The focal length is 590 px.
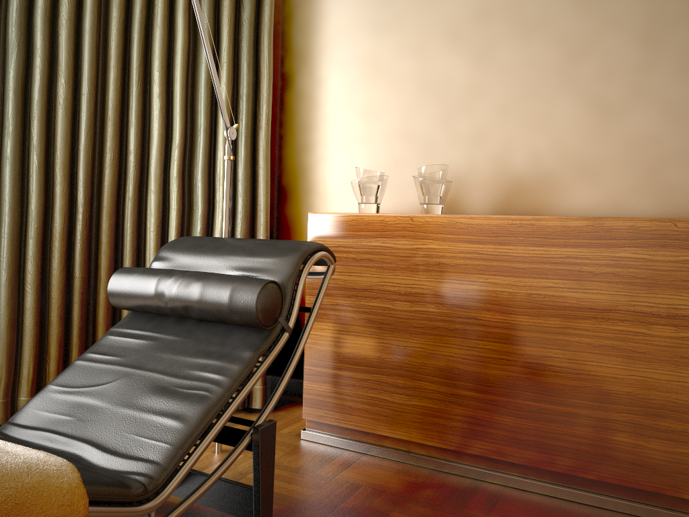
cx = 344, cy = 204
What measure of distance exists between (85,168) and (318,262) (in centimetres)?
123

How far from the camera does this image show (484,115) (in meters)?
2.49

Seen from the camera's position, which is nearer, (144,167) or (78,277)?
(78,277)

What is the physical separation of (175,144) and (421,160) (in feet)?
3.58

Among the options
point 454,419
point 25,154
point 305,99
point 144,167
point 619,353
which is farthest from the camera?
point 305,99

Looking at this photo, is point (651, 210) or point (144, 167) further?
point (144, 167)

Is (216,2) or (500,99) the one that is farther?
(216,2)

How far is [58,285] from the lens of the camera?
8.12 ft

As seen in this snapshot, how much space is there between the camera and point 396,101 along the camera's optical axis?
8.80 feet

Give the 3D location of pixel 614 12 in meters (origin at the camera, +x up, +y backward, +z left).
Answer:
(0.73, -2.27, -1.03)

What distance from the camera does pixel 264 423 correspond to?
152cm

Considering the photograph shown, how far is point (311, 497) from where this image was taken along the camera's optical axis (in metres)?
1.86

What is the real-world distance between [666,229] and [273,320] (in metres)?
1.19

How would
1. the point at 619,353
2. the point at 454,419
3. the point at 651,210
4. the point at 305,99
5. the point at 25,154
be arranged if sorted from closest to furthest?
the point at 619,353
the point at 454,419
the point at 651,210
the point at 25,154
the point at 305,99

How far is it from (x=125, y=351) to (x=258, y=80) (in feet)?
4.92

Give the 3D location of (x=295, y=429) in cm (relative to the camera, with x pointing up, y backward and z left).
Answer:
(-93, -245, 20)

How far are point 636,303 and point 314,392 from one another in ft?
3.96

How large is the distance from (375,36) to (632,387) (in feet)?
5.88

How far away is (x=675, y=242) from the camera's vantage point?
5.77ft

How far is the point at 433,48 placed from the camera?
2.61m

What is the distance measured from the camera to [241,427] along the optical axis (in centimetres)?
246

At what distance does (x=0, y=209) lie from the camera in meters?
2.42

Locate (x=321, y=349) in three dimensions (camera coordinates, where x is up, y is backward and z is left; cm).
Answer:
(-56, -231, 9)
